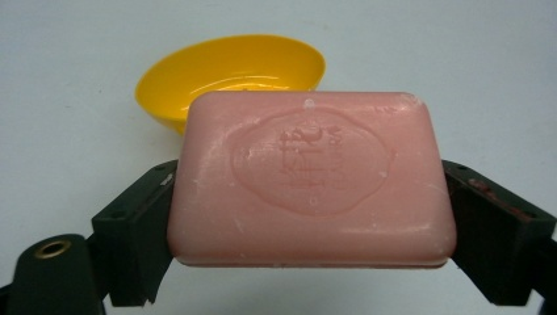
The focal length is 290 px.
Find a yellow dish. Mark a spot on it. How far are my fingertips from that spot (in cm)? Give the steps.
Where the fingertips would meet: pixel (304, 173), depth ~ 11.2 cm
Yellow dish: pixel (230, 72), depth ~ 21.9 cm
Forward = object depth - fingertip depth = 21.9 - 11.2 = 10.7 cm
Right of the fingertips ~ -4.7 cm
Down from the fingertips ~ -7.2 cm
Total distance = sqrt(forward**2 + right**2 + down**2) = sqrt(10.7**2 + (-4.7)**2 + (-7.2)**2) = 13.7 cm
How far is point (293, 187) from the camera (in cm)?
7.4
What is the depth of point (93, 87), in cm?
24.3
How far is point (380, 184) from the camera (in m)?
0.074
